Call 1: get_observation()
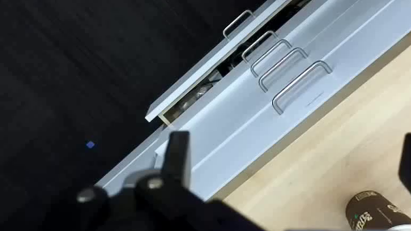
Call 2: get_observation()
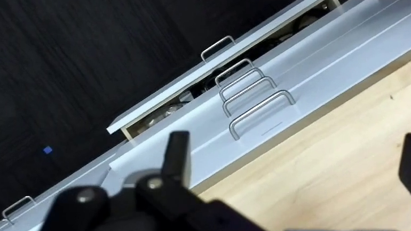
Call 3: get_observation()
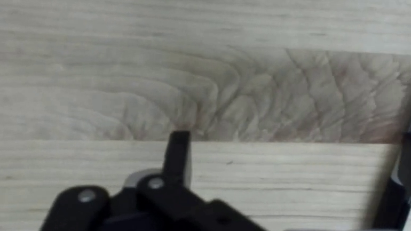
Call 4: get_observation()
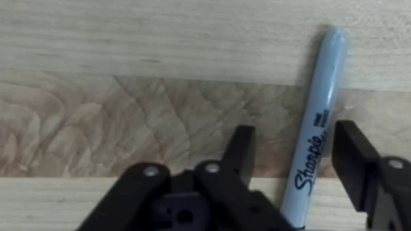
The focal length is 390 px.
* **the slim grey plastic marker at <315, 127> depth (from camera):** 0.5 ft
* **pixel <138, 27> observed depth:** 0.5 ft
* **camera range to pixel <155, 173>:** 0.4 ft
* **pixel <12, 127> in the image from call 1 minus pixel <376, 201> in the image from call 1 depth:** 3.0 ft
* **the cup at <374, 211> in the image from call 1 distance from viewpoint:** 1.6 ft
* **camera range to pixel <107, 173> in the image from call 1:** 4.8 ft
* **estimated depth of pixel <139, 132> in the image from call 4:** 0.5 ft
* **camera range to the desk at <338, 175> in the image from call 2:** 1.6 ft
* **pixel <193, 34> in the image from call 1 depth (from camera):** 4.4 ft
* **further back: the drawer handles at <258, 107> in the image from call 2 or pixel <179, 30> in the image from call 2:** Pixel <179, 30> in the image from call 2
